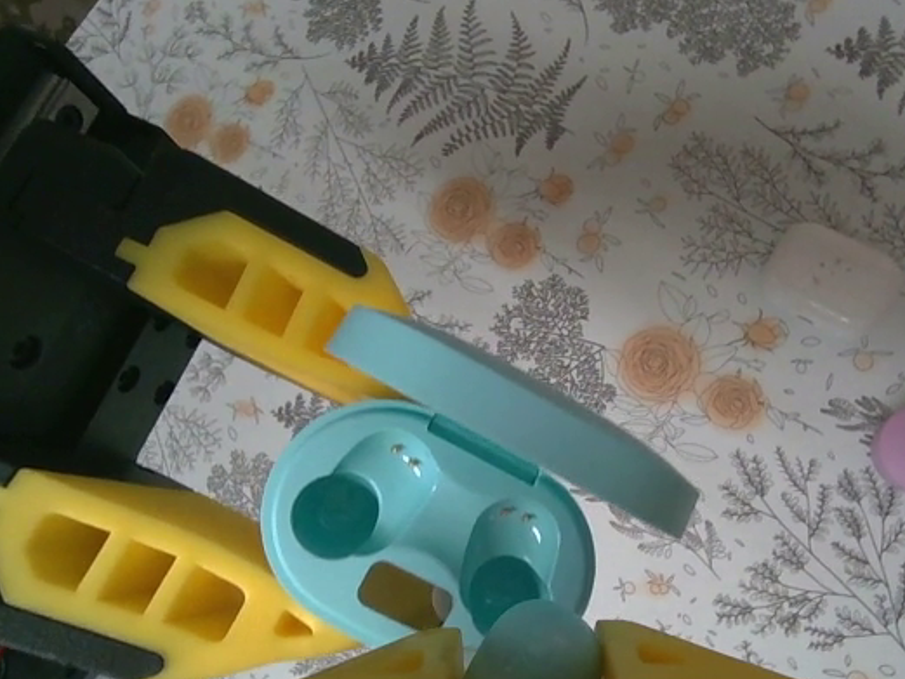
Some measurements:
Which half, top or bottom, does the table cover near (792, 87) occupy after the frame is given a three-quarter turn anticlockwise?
Bottom.
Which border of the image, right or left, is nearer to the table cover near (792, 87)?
Right.
